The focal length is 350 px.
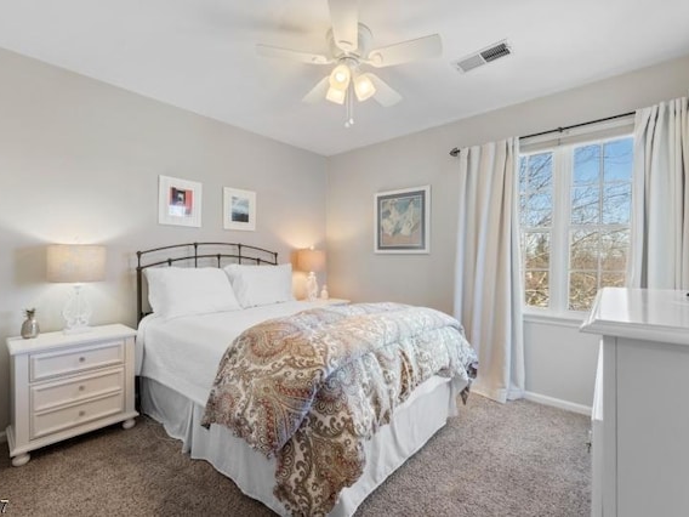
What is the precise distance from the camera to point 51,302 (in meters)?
2.46

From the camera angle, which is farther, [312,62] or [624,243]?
[624,243]

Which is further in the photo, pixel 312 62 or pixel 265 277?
pixel 265 277

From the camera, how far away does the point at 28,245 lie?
236cm

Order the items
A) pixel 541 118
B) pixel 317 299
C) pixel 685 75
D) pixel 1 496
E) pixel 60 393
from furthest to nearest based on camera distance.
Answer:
pixel 317 299 > pixel 541 118 > pixel 685 75 > pixel 60 393 > pixel 1 496

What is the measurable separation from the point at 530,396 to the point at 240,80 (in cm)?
359

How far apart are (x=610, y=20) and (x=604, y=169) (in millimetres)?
1153

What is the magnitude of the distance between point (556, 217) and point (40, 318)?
13.4 feet

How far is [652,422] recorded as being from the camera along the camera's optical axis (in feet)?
2.23

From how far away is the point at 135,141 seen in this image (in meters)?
2.91

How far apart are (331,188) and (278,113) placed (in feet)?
4.83

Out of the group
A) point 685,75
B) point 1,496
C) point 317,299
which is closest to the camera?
point 1,496

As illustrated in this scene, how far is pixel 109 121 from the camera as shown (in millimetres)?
2756

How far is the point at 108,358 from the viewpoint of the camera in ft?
7.60

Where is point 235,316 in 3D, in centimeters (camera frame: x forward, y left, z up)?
(263, 83, -44)

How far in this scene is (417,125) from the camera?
3724 mm

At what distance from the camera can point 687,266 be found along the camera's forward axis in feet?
7.73

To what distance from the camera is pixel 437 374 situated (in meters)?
2.34

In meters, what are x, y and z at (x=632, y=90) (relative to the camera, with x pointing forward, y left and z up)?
(2.70, -2.13, 1.25)

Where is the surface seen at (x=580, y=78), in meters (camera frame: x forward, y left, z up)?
(2.79, -1.82, 1.39)

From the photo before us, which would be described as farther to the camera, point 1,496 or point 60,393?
point 60,393

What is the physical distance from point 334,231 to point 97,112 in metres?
2.78

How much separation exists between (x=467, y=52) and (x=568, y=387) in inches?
106
